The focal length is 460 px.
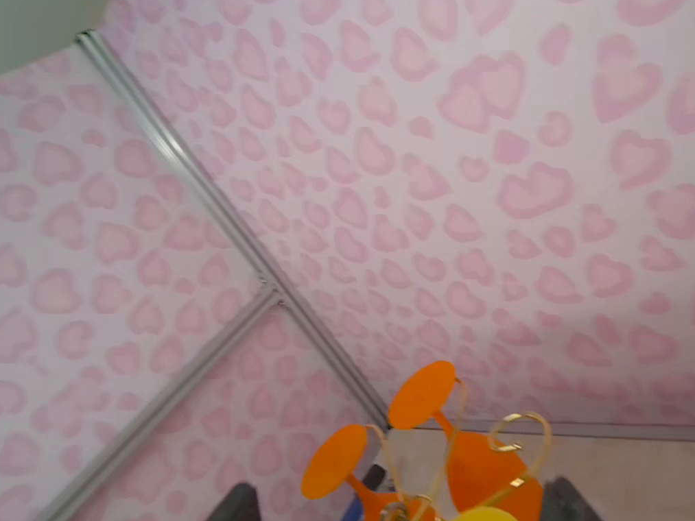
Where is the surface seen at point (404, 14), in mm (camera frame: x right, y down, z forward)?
(68, -269, 522)

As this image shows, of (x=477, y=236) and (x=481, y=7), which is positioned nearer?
(x=481, y=7)

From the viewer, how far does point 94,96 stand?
879 mm

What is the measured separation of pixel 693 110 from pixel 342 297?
2.159ft

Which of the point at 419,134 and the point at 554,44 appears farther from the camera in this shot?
the point at 419,134

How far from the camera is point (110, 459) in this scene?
77.6cm

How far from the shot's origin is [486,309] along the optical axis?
27.90 inches

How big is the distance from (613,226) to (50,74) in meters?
0.926

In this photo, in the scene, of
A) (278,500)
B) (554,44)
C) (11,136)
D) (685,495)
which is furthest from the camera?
(278,500)

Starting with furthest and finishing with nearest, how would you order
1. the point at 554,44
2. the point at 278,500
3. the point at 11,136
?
the point at 278,500 → the point at 11,136 → the point at 554,44

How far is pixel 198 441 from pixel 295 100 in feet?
1.938

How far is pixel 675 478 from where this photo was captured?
1.776 feet

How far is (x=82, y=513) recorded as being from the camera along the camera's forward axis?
76.8cm

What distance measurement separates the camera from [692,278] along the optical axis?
1.587 feet

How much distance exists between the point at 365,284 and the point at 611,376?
42.9 cm

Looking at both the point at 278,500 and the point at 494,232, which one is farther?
the point at 278,500

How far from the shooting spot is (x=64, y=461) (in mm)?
764

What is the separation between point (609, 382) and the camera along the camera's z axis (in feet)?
2.100

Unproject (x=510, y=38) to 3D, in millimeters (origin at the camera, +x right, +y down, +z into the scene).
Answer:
(174, -221, 465)

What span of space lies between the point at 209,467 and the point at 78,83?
0.689m

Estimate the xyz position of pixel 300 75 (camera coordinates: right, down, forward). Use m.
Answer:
(-0.065, -0.252, 0.667)

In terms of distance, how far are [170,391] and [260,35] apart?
1.883ft

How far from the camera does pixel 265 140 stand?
79.2cm
